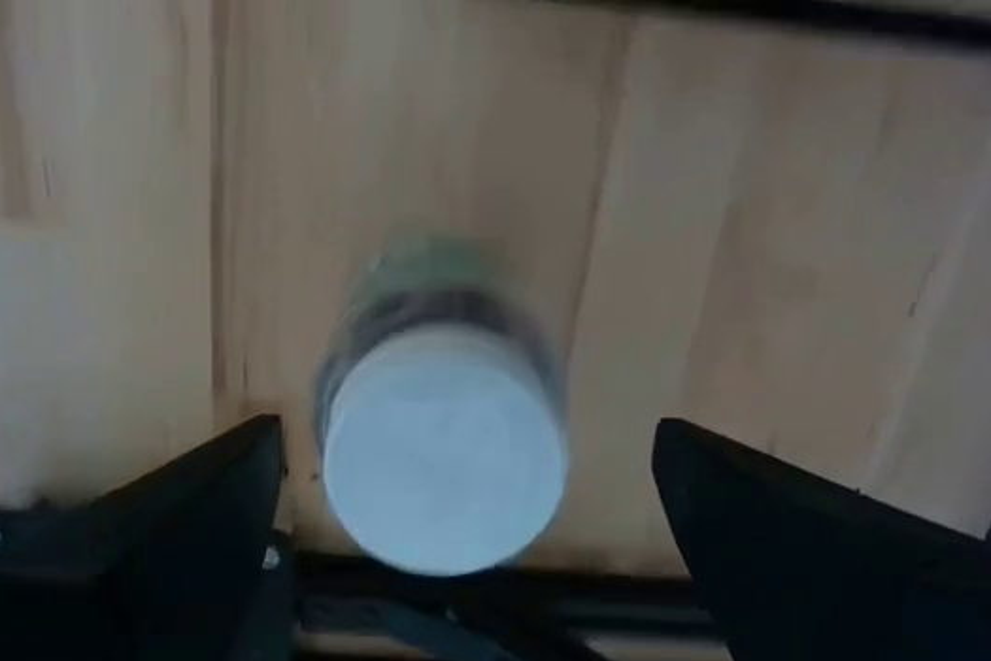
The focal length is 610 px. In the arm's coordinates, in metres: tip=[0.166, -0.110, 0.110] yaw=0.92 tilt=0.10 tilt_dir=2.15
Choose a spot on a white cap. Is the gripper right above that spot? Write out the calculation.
White cap: pixel (444, 448)
Spot straight below the gripper: (471, 423)
Gap right in the image: about -0.005 m
Gap up in the image: about -0.005 m
Image right, in the arm's axes = (cos(yaw), sin(yaw)) = (cos(0.92), sin(0.92)) = (0.606, 0.796)
Image up, in the arm's axes = (-sin(yaw), cos(yaw)) = (-0.796, 0.606)
Move = gap right * image right + gap up * image up = -0.005 * (0.606, 0.796) + (-0.005) * (-0.796, 0.606) = (0.001, -0.007) m
Goal = tip + move = (0.166, -0.110) + (0.001, -0.007) = (0.167, -0.117) m
Distance to move = sqrt(0.001^2 + (-0.007)^2) = 0.007 m
Lined up (within 0.02 m)? 0.007 < 0.02, so yes
